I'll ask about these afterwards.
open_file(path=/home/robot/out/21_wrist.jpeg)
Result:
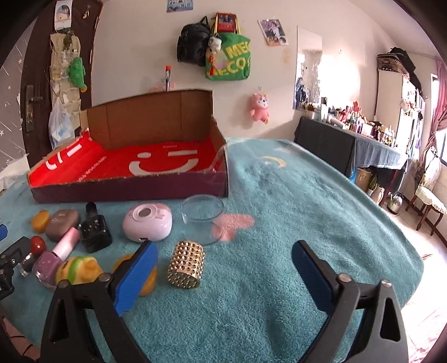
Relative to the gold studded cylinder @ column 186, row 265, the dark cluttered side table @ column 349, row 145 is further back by 0.729 m.
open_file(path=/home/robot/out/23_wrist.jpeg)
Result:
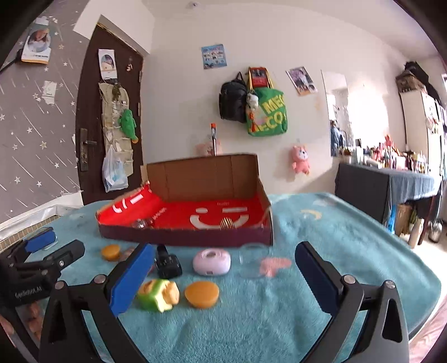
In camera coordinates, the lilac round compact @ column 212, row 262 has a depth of 0.208 m.
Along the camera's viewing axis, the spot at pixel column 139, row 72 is 1.224 m out.
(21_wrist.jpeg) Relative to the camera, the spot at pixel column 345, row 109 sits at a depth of 1.200 m.
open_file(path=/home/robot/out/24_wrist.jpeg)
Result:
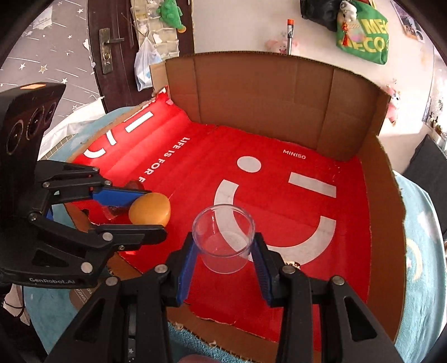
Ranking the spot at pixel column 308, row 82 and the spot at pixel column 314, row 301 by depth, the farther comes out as the spot at pixel column 308, row 82.
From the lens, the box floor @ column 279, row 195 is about 0.186 m away.
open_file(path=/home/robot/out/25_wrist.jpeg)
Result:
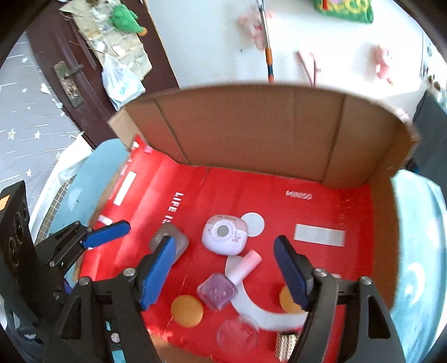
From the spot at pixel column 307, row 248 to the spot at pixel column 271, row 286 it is 0.061 m.
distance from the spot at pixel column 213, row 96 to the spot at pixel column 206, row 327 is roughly 0.254 m
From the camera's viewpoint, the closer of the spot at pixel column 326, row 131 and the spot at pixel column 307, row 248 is the spot at pixel column 326, row 131.
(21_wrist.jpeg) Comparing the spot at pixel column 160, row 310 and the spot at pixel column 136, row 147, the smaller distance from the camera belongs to the spot at pixel column 160, row 310.
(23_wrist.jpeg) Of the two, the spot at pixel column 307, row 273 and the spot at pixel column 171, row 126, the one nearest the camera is the spot at pixel column 307, row 273.
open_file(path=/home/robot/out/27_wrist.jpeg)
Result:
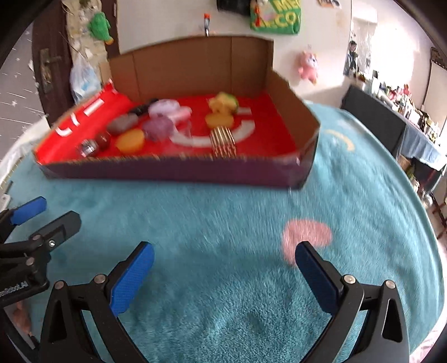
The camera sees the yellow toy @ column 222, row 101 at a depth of 0.224 m.
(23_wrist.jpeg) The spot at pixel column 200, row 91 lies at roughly 1.288 m from the camera.
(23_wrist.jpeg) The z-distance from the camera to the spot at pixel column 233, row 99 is 1.099 m.
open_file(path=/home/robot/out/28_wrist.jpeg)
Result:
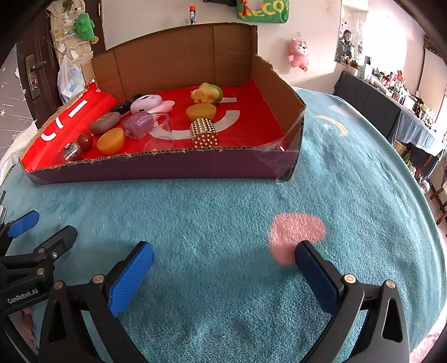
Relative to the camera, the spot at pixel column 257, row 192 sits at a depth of 0.137 m.
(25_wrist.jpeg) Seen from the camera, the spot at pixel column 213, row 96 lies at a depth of 0.155 m.
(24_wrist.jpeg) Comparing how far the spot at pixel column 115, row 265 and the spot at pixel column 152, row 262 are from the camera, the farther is the spot at pixel column 152, row 262.
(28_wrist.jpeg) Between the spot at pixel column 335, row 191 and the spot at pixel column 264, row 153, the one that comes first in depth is the spot at pixel column 264, row 153.
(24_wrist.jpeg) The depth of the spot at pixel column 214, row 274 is 0.131 m.
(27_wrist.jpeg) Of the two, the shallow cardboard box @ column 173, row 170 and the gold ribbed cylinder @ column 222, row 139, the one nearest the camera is the shallow cardboard box.
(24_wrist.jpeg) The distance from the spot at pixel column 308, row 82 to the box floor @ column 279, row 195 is 0.156 m.
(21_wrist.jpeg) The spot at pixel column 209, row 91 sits 0.348 m from the camera.
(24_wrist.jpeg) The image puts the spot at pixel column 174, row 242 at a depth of 0.151 m.
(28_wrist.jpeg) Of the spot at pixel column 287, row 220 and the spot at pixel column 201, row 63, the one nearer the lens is the spot at pixel column 287, row 220.
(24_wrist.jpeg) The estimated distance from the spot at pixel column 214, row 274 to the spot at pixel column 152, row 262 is 0.056 m.
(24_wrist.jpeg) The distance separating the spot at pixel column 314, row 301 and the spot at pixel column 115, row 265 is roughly 0.136 m.
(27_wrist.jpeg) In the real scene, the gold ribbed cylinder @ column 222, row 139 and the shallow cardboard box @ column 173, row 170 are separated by 0.060 m, point to point.
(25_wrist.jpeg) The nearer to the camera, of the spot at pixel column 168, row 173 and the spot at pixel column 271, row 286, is the spot at pixel column 271, row 286.
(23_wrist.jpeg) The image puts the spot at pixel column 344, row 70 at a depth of 1.075 m.
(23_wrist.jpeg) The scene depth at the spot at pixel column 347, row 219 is 0.314 m.
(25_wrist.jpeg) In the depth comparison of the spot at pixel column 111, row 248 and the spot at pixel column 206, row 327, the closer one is the spot at pixel column 206, row 327.
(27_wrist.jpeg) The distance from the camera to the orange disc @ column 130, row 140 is 0.175 m.
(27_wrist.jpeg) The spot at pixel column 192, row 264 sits 0.109 m from the camera.
